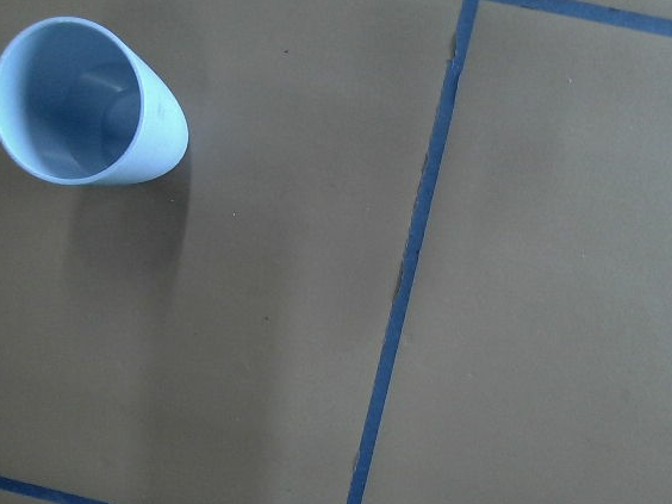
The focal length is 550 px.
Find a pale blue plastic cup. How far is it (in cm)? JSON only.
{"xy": [82, 113], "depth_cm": 34.1}
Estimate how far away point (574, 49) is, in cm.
34.7
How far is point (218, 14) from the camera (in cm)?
35.8
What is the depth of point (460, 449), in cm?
37.7
